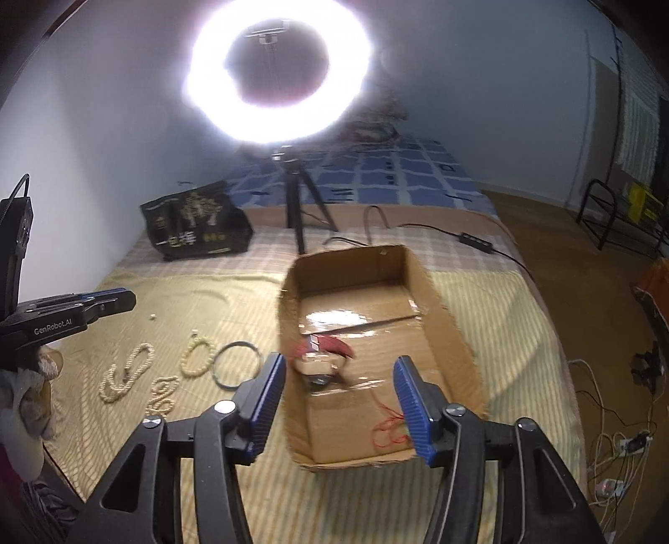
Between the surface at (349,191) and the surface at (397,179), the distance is 18.9 centimetres.
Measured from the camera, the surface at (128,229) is 55.3 centimetres away.
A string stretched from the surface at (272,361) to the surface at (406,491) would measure 19.8 centimetres.
